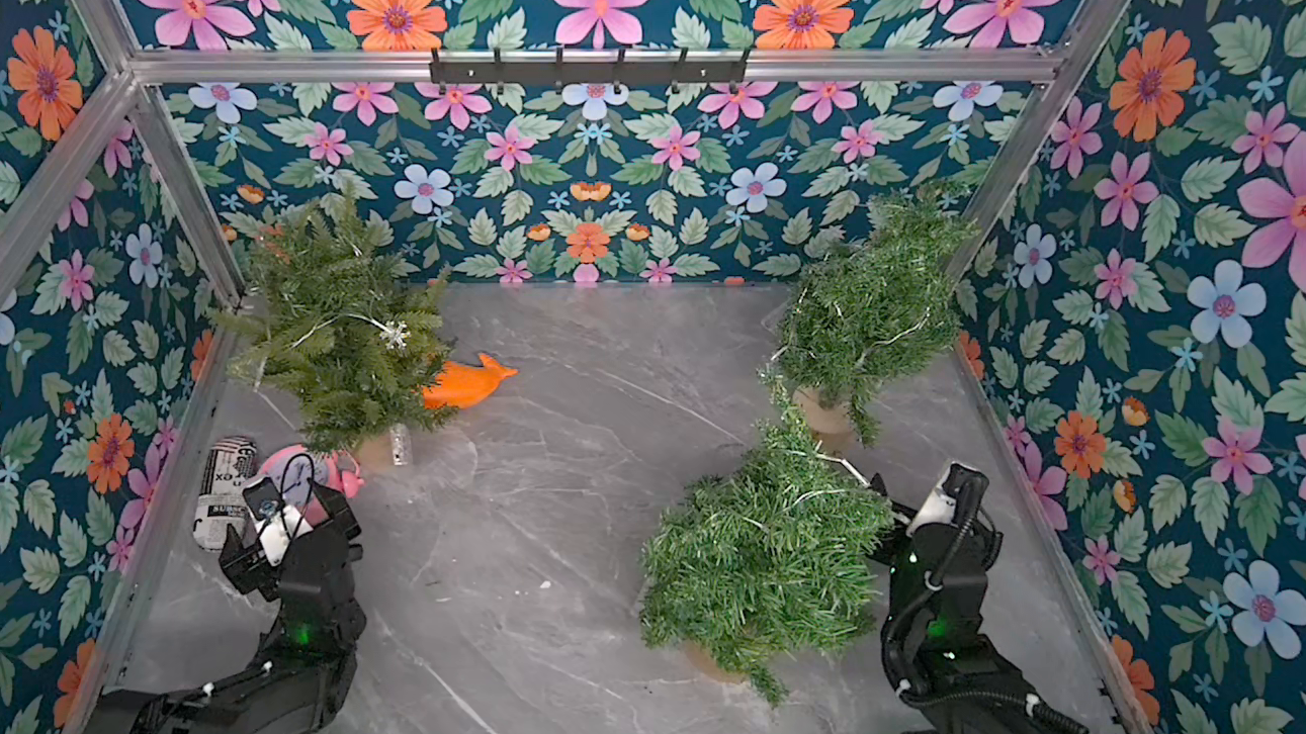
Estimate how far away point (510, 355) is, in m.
1.15
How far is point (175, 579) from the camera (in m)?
0.92
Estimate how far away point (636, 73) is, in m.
0.94
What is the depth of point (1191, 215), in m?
0.79
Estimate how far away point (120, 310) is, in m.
0.98
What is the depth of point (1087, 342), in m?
0.94
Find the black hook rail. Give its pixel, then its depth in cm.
(441, 72), 93.3 cm
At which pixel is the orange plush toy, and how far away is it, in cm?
(459, 384), 106.0 cm
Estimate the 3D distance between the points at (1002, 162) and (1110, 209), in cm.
19.1
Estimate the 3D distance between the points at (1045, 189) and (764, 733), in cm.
80.6
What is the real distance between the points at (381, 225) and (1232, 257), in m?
1.05
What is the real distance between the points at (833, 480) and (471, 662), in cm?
49.7
